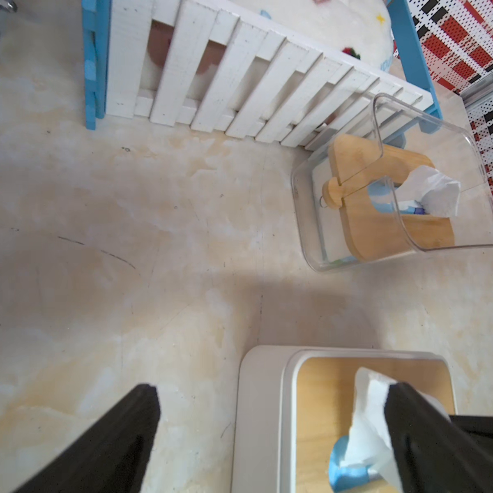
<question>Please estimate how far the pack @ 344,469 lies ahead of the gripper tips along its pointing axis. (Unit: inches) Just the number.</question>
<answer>1.2</answer>
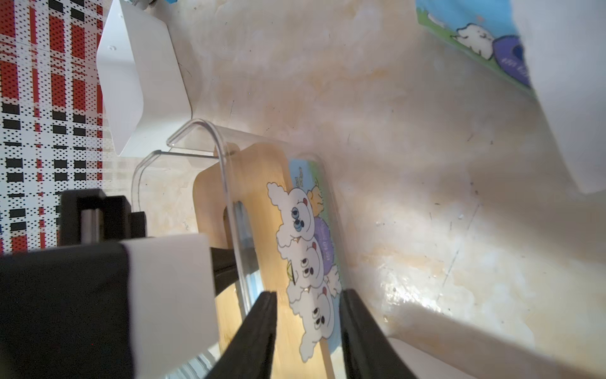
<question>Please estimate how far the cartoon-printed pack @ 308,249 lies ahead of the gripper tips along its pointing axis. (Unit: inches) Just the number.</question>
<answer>1.7</answer>
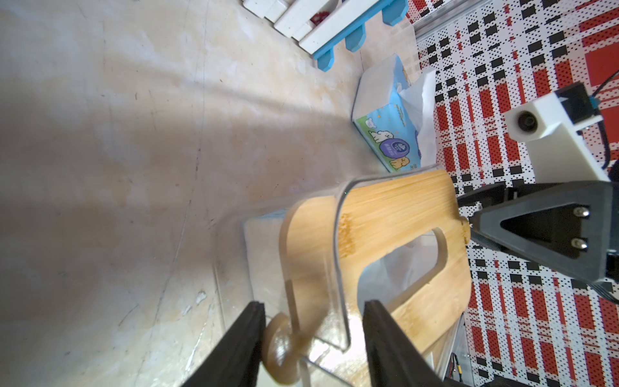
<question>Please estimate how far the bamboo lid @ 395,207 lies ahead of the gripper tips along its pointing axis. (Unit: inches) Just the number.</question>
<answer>1.9</answer>
